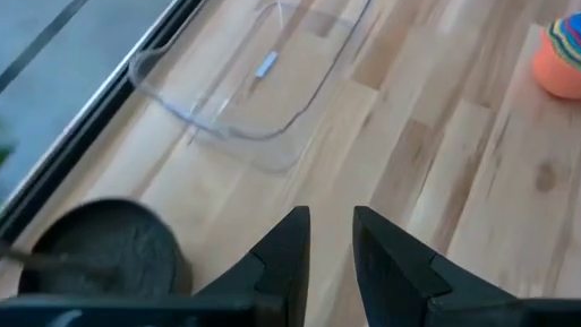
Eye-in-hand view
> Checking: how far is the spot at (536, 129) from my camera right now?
Roughly 39.3 centimeters.
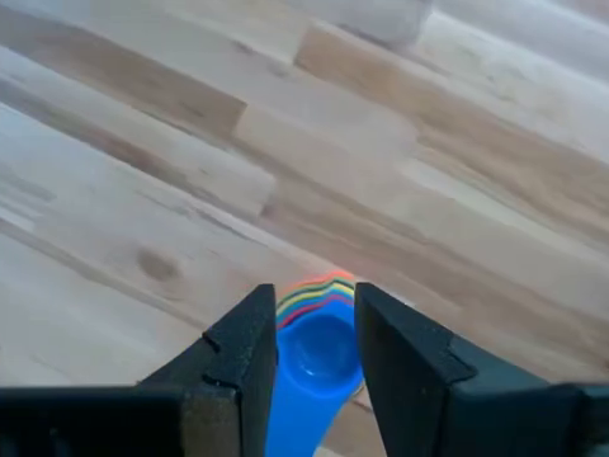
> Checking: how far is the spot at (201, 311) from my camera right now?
Roughly 33.0 centimeters.
